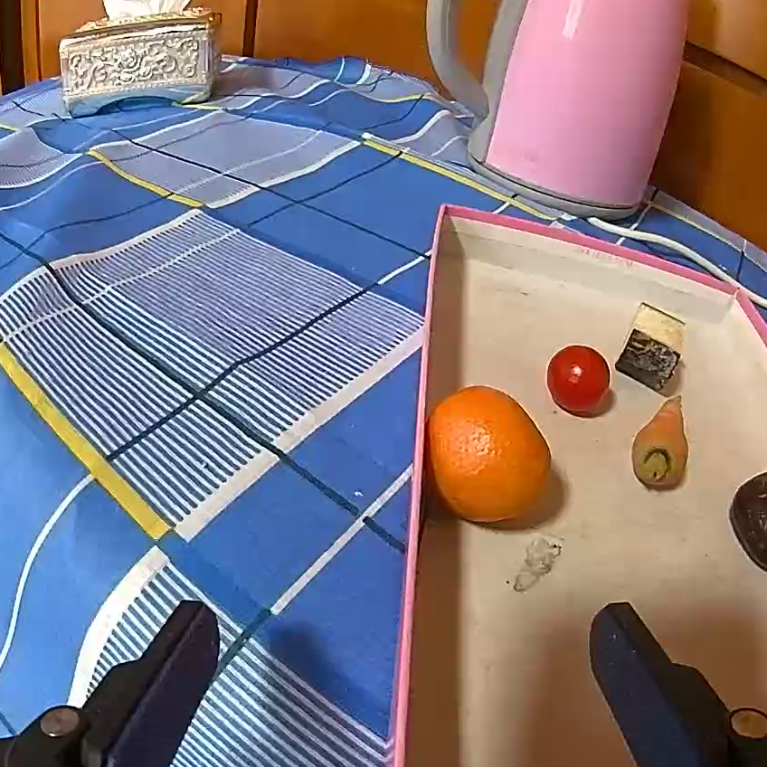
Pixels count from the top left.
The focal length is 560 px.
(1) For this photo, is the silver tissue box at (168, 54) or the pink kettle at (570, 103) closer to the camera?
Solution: pink kettle
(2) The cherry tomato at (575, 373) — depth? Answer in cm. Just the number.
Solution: 20.4
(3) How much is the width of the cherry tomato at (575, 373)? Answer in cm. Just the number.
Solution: 2.5
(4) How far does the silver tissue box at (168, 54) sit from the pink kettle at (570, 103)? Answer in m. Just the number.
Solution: 0.403
